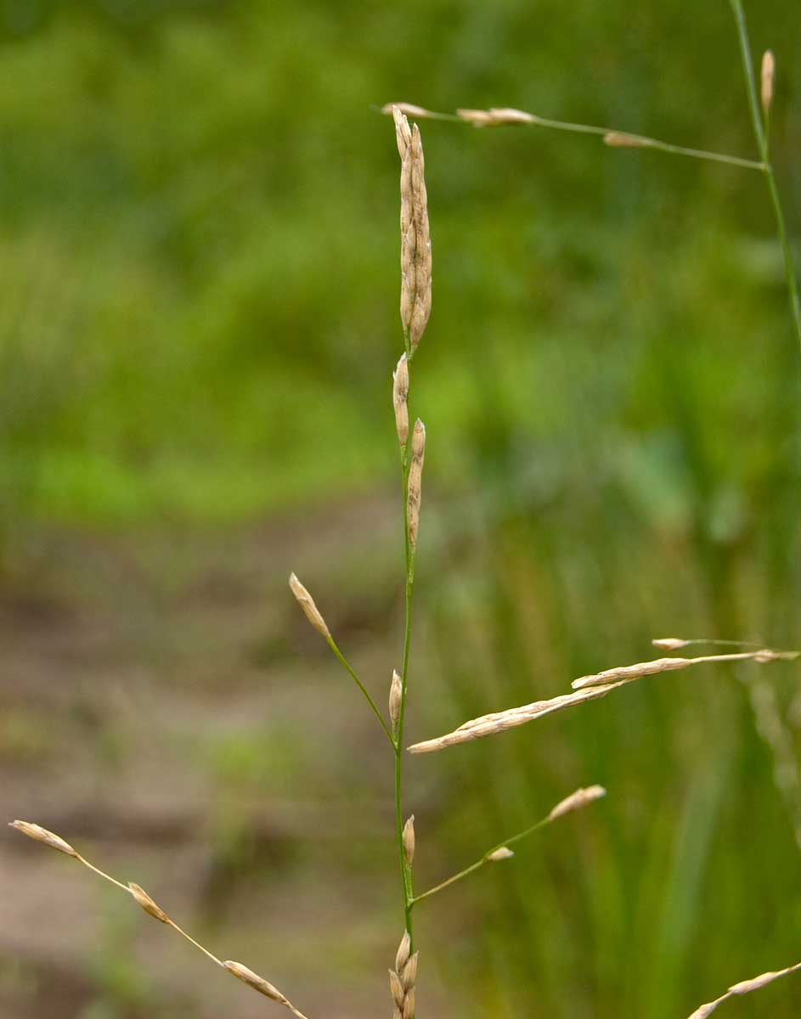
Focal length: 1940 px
Prompt: Which would the camera see as farther away: the beige seed husk at (413,231) or the thin branching stem at (611,131)?
Response: The thin branching stem.

Prompt: What's the overall length of the pale tan spikelet cluster at (585,694) (inches)?
Response: 1.6 inches.

Prompt: Estimate the actual length of the beige seed husk at (413,231). Measure in inches.
Response: 1.0 inches.

